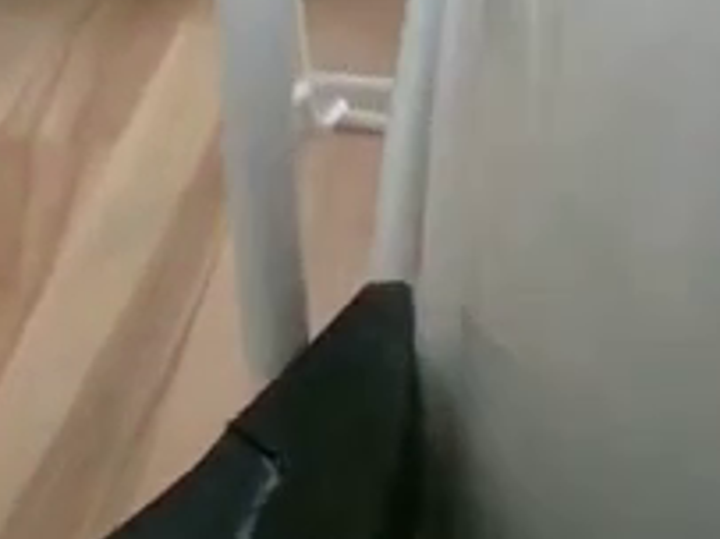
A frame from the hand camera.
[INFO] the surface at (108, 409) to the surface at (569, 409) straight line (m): 0.222
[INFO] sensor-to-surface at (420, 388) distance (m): 0.089
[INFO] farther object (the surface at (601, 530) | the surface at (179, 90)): surface at (179, 90)
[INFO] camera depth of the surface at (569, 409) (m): 0.067
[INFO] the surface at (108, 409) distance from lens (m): 0.276
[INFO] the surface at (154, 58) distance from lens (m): 0.389
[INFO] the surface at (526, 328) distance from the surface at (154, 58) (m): 0.338
